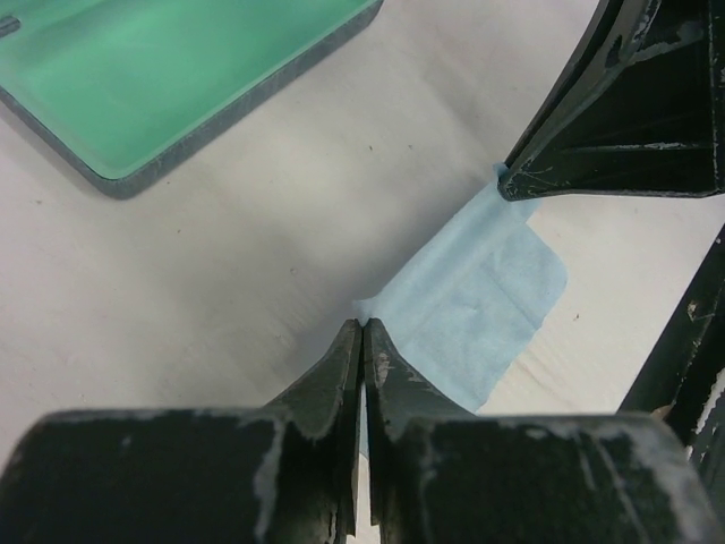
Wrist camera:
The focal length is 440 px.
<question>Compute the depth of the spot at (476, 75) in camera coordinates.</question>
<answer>Approximately 23.9 cm.</answer>
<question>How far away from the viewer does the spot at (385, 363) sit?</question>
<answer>Approximately 10.2 cm.</answer>
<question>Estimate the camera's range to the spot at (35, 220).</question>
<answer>Approximately 15.0 cm.</answer>
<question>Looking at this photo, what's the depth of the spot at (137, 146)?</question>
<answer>Approximately 16.7 cm.</answer>
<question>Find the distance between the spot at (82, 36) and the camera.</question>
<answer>Approximately 17.0 cm.</answer>
